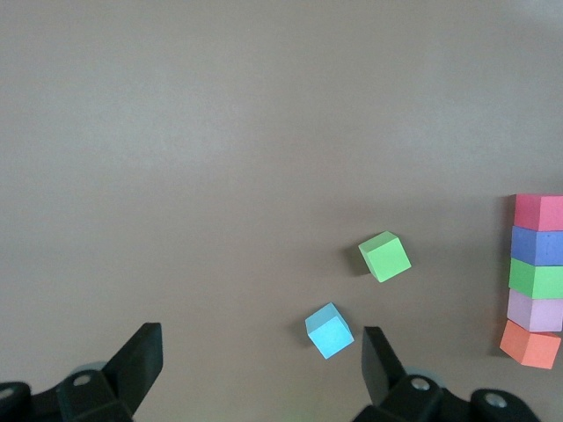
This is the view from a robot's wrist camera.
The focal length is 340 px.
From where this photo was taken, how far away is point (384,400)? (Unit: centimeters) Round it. approximately 10 centimeters
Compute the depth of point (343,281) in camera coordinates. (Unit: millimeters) approximately 643 millimeters
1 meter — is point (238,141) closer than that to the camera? yes
